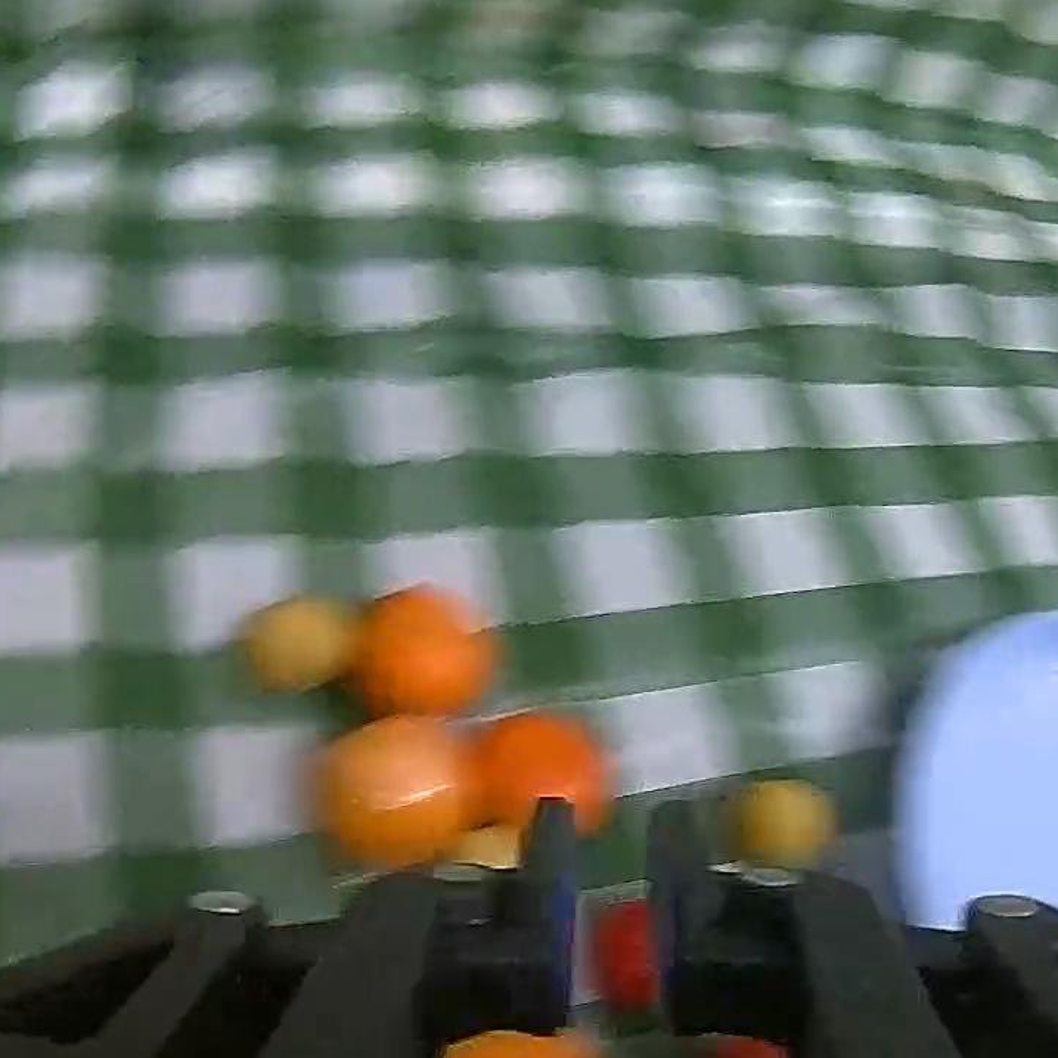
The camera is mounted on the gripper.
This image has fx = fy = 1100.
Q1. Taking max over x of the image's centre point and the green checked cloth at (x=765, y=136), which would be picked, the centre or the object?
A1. the object

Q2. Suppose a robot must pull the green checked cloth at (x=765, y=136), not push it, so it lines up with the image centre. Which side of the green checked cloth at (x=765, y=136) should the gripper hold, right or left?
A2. left

